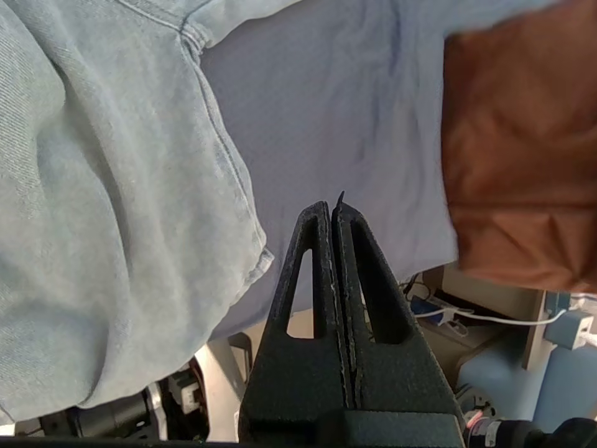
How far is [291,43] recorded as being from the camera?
0.339m

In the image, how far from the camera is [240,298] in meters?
0.356

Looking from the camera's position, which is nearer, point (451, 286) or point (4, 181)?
point (4, 181)

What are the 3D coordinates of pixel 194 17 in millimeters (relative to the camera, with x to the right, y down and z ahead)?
(-66, -132, 258)

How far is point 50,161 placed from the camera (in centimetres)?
22.3

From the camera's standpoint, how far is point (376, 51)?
1.334 ft

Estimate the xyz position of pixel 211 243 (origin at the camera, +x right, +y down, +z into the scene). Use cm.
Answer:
(-6.6, 1.5, 31.0)

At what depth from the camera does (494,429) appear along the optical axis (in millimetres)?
481

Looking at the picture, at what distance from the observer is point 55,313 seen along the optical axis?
0.240 m

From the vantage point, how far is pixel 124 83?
244 millimetres

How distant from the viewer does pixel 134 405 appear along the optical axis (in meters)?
0.720

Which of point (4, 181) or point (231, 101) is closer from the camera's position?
point (4, 181)

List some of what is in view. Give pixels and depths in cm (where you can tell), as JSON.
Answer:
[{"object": "shorts", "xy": [51, 217], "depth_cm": 21.9}, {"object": "brown garment", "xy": [566, 144]}]

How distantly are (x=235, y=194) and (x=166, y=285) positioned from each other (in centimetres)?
8.4

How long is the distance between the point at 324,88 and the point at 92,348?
0.925 ft

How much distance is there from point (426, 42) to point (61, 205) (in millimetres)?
411

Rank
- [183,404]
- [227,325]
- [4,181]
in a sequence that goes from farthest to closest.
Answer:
[183,404] → [227,325] → [4,181]

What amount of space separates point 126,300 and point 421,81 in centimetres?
39.5
